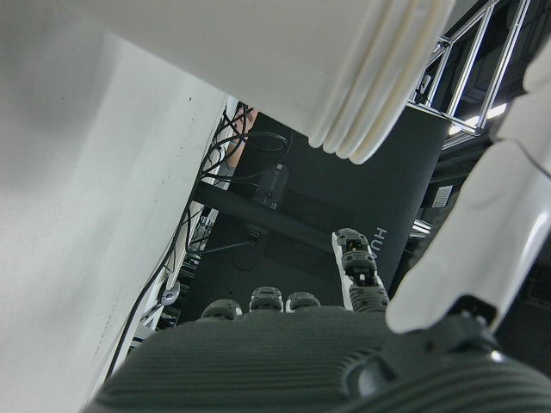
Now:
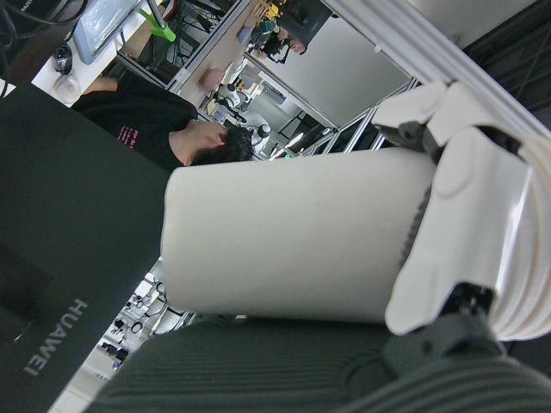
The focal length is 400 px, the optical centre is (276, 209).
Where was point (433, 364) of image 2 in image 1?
on the gripper
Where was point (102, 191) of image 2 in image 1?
hidden
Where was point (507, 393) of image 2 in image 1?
on the gripper
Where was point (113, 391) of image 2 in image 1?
on the gripper
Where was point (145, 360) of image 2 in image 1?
on the gripper
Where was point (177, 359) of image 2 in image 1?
on the gripper
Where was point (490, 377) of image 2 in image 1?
on the gripper
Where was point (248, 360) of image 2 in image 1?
on the gripper
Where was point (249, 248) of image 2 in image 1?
out of view
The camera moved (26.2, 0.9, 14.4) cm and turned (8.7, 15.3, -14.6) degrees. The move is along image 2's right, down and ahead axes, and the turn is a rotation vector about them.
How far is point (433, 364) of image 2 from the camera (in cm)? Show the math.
Match in image 1: it moves with the camera, so can't triangulate
Depth ≈ 7.8 cm
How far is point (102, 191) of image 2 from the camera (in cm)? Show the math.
Match in image 1: hidden, so can't triangulate
Depth ≈ 57.6 cm
